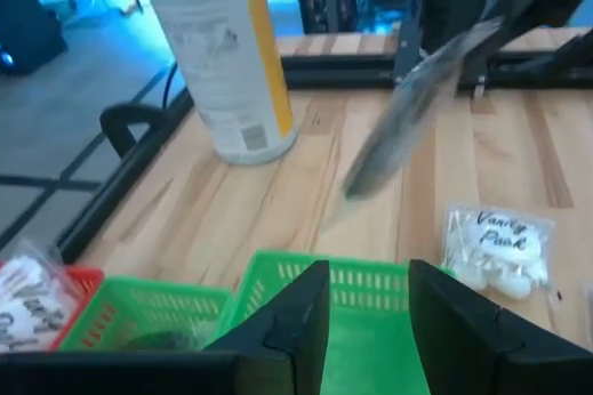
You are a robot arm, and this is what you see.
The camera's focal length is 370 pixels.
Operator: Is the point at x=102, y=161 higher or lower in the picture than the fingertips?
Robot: higher
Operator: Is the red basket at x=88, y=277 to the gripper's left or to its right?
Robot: left
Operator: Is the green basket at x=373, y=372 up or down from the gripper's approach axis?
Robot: down
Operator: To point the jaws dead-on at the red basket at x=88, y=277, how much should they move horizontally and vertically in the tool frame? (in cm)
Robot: 21.1 cm left, 9.6 cm down
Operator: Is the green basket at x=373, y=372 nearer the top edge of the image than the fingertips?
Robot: no
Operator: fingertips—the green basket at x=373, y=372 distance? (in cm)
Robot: 19.3 cm
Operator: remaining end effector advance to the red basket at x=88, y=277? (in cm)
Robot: 15.8 cm
